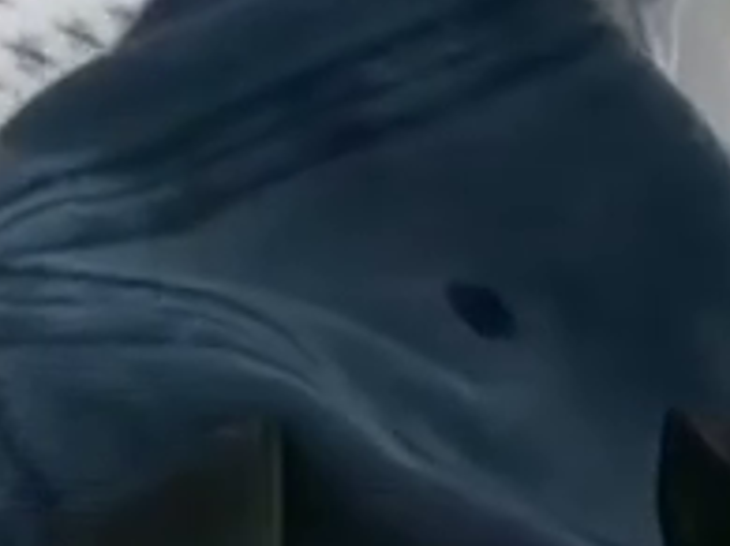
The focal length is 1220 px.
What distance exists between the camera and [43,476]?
114mm

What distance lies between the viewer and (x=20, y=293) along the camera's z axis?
12.5cm

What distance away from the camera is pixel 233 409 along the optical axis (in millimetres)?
113

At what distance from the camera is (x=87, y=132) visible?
13.5cm

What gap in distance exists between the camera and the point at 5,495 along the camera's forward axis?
0.372 feet

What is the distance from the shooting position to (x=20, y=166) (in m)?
0.13

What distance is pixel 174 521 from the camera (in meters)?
0.08

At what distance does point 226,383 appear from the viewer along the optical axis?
114 millimetres

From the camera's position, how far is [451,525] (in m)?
0.11
